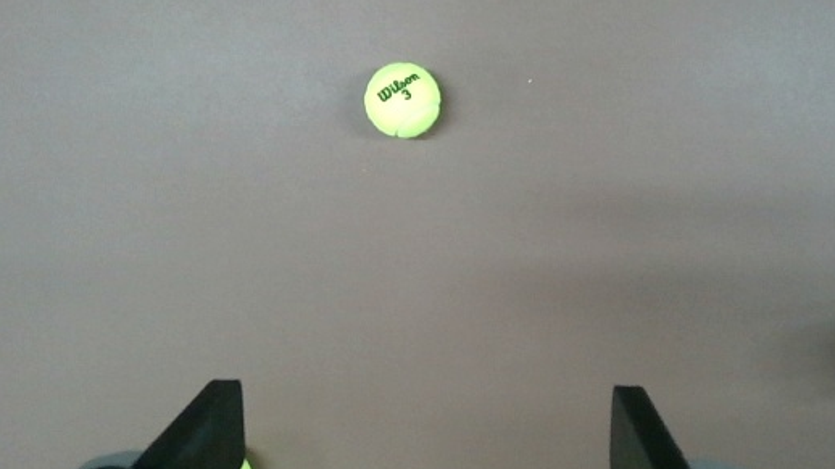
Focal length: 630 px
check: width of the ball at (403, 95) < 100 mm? Yep.
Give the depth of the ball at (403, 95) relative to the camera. Roughly 545 mm.
